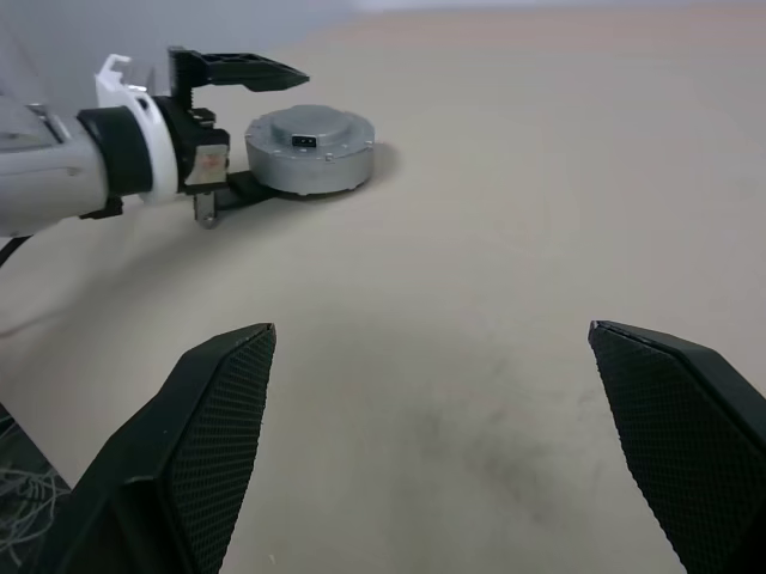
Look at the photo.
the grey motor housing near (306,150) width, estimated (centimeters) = 8.2
